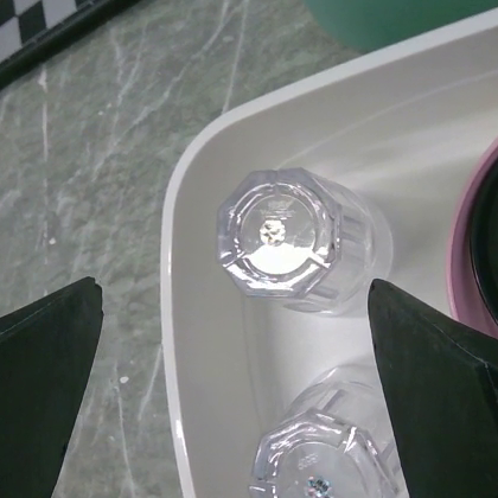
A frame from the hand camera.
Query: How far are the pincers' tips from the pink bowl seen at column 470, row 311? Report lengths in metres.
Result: 0.145 meters.
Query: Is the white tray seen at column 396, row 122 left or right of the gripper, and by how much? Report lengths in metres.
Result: Right by 0.088 meters.
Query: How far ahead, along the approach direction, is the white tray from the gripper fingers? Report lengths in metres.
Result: 0.140 meters.
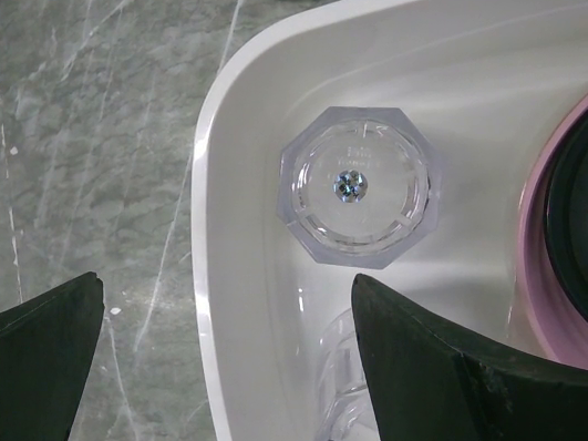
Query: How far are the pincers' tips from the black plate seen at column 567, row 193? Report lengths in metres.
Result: 0.162 meters.
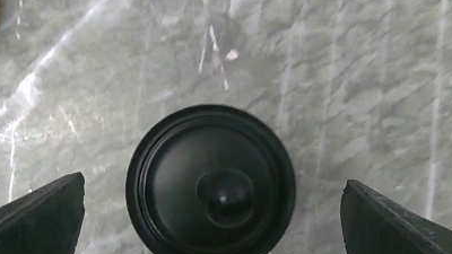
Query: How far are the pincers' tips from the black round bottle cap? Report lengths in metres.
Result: 0.027 meters.
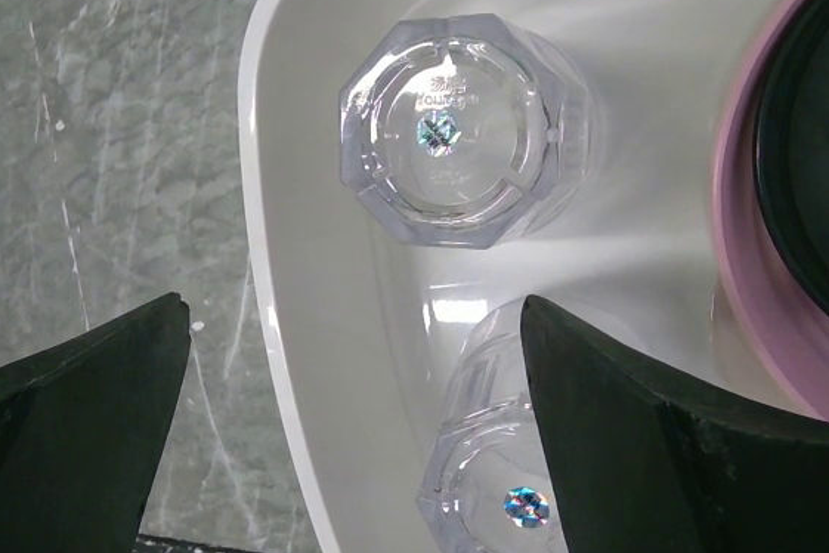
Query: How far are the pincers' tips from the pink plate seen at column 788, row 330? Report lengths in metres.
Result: 0.143 meters.
